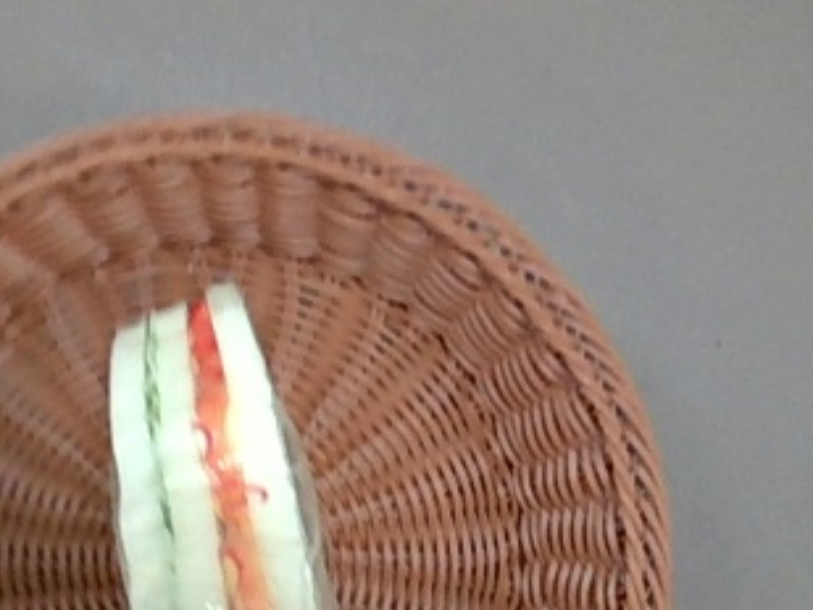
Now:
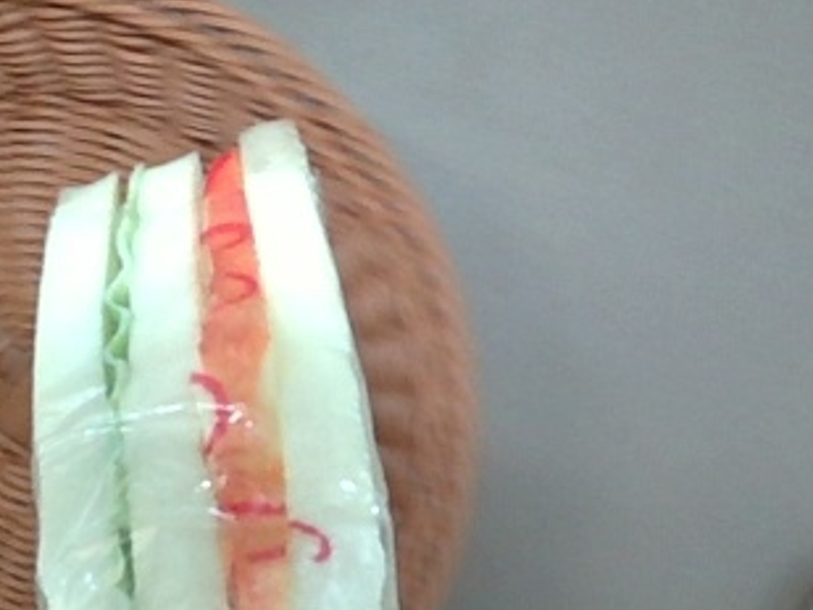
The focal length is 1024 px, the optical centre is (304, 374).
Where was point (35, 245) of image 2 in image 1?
hidden
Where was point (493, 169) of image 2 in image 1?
[661, 344]
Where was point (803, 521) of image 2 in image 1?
out of view
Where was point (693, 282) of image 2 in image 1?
out of view
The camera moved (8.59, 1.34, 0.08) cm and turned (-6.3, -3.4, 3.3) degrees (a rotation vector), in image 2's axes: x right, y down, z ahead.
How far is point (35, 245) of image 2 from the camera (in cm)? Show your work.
In image 1: hidden, so can't triangulate
Estimated depth ≈ 36.0 cm
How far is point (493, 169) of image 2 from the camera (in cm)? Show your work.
In image 1: (661, 344)
Lens distortion: small
With the camera's turn undone = (661, 344) rotated by (6.3, 3.4, -3.3) degrees = (729, 205)
Shift in x = 729 - 493 = 236 px
Pixels from centre = 729 - 304 = 425 px
Depth = (focal length · move right - pixels from centre · move ahead) / shift = (1024 · 8.59 - 425 · 0.08) / 236 = (8796.16 - 34) / 236 = 8762.16 / 236 = 37.1 cm
